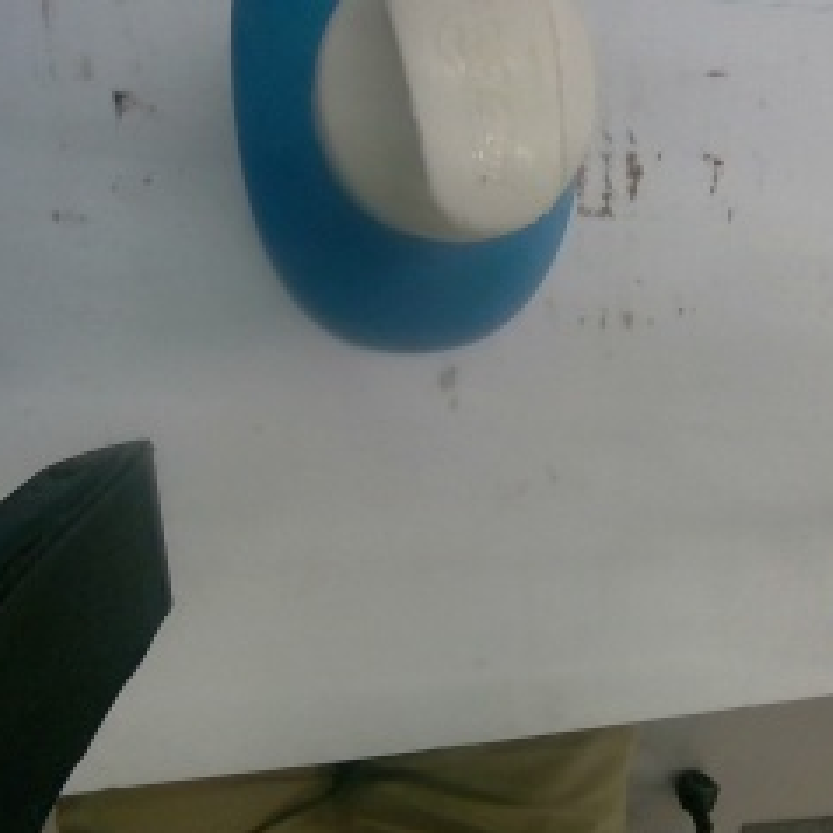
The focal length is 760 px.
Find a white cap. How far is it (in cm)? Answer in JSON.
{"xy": [453, 78], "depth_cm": 7.7}
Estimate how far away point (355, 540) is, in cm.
29.7
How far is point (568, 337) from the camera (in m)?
0.295
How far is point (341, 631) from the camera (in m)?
0.305
